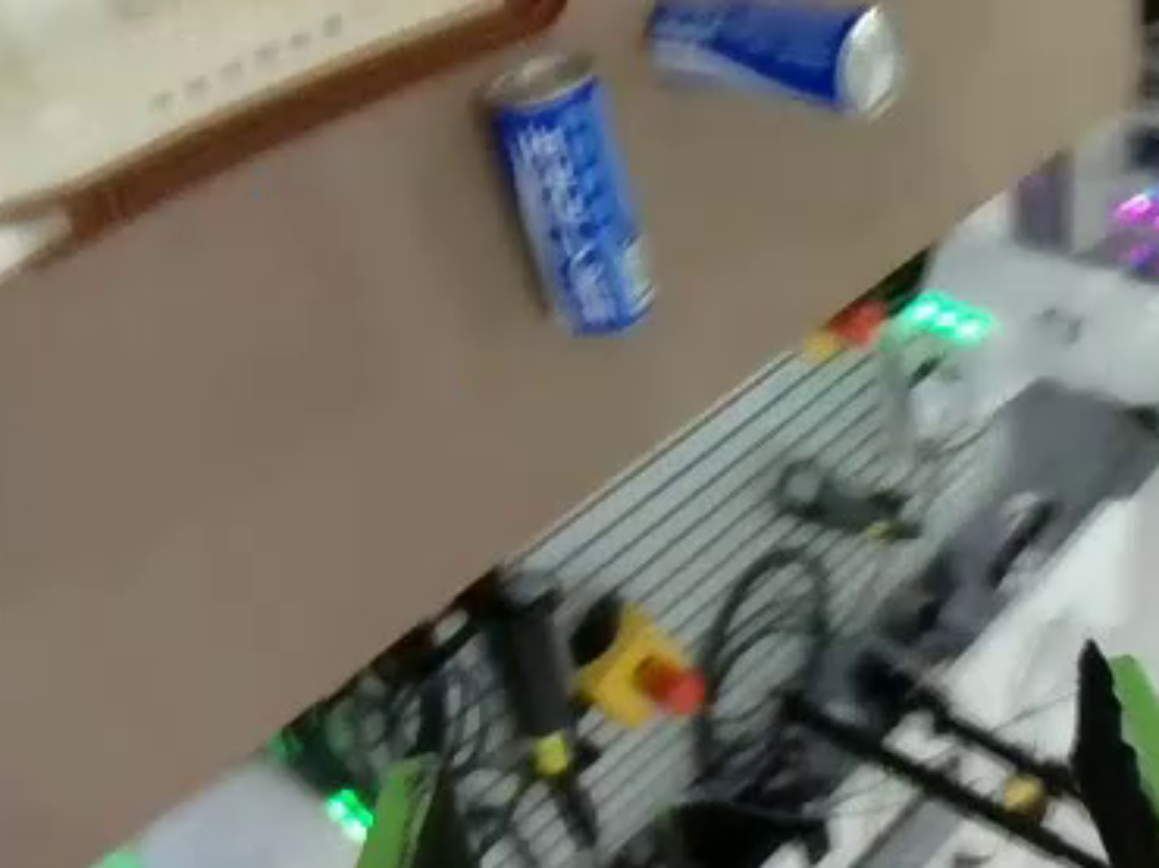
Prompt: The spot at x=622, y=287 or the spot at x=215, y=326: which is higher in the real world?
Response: the spot at x=622, y=287

